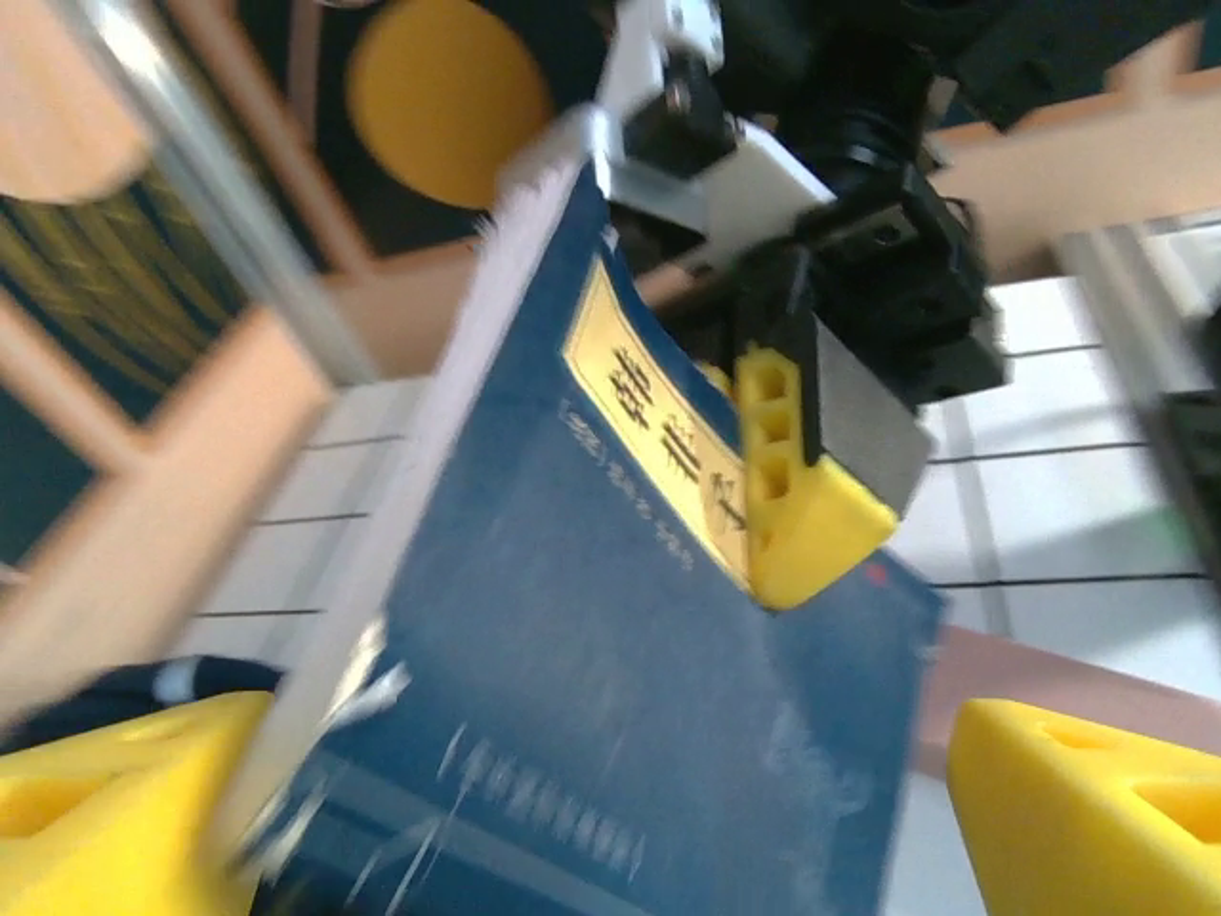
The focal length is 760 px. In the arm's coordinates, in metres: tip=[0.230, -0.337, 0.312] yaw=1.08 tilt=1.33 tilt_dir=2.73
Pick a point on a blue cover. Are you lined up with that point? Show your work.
Blue cover: pixel (613, 739)
Where the gripper would land, going straight down: below the picture
Error right in the picture ≈ -0.010 m
Error up in the picture ≈ 0.019 m
Picture right, in the arm's axes = (cos(yaw), sin(yaw)) = (cos(1.08), sin(1.08)) = (0.471, 0.882)
Picture up, in the arm's axes = (-sin(yaw), cos(yaw)) = (-0.882, 0.471)
Move = error right × picture right + error up × picture up = -0.010 × (0.471, 0.882) + 0.019 × (-0.882, 0.471) = (-0.021, 0.000) m
New position = tip + move = (0.230, -0.337) + (-0.021, 0.000) = (0.209, -0.337) m
Length of the move = √((-0.021)² + 0.000²) = 0.021 m
Lined up (within 0.02 m)? 0.021 ≥ 0.02, so no
